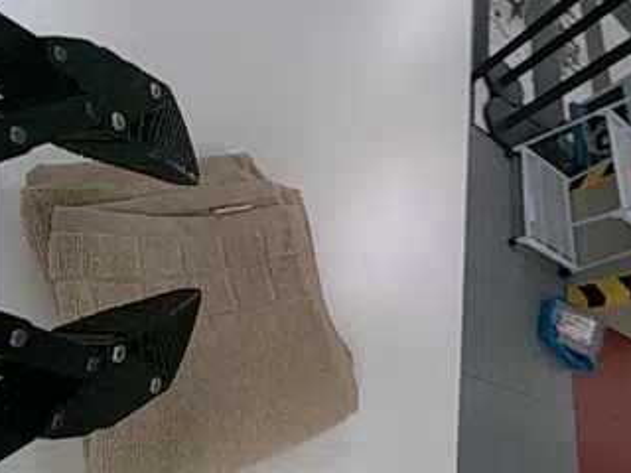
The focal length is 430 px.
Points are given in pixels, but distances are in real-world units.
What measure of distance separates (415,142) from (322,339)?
10.77 inches

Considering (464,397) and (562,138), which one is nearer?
(464,397)

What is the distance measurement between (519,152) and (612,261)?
2.244 feet

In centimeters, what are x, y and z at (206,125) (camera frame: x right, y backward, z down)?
(-9.2, -36.9, -9.4)

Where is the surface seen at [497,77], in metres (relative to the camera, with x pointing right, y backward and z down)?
(0.991, -2.242, -0.863)

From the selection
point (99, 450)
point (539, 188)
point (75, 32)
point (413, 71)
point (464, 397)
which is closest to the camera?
point (99, 450)

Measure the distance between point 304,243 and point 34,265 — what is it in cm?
18.4

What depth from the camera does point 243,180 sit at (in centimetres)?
35.2

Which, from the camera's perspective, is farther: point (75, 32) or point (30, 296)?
point (75, 32)

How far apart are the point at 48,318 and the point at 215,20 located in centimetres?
29.6

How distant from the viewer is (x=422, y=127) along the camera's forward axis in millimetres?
516

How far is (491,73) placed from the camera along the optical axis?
87.88 inches

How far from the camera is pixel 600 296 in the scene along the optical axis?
1.882m

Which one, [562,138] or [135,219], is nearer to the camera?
[135,219]

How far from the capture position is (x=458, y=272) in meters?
0.466

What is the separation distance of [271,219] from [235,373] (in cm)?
12.0

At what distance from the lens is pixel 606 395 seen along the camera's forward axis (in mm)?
1914

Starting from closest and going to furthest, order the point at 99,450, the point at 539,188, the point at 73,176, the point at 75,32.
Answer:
the point at 99,450 < the point at 73,176 < the point at 75,32 < the point at 539,188

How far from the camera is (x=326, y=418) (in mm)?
331

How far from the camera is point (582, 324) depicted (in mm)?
1750

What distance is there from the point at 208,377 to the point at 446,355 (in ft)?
0.781

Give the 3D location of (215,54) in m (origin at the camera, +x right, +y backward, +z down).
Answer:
(-0.090, -0.397, -0.167)

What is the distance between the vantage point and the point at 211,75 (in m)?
0.387
